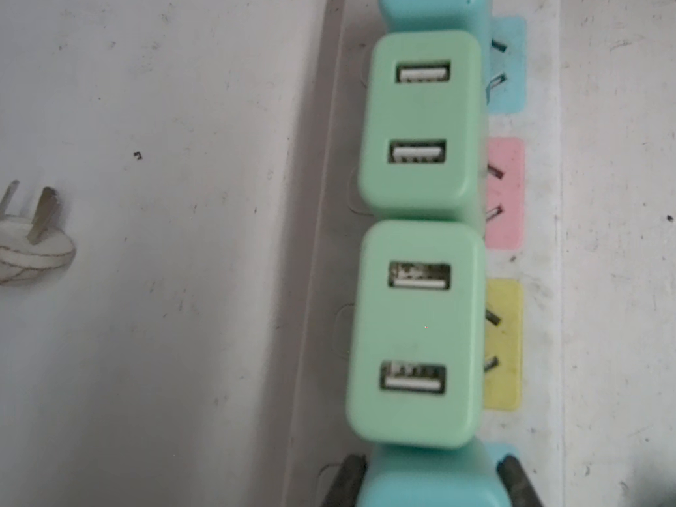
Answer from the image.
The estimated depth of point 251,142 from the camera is 19.8 cm.
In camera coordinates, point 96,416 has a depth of 19.6 cm.
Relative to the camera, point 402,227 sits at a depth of 8.8 cm.
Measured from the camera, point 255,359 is 17.8 cm away.
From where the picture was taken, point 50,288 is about 21.6 cm away.
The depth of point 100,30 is 23.9 cm.
